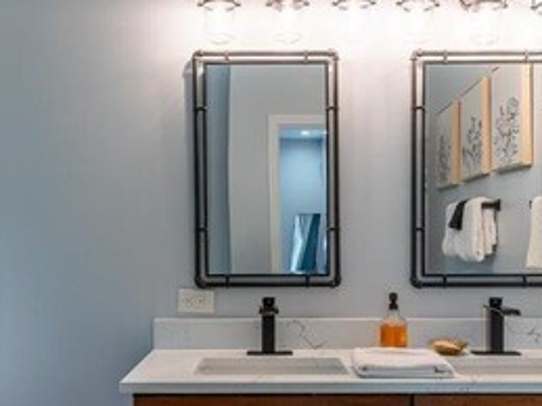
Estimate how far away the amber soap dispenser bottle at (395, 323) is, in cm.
227.3
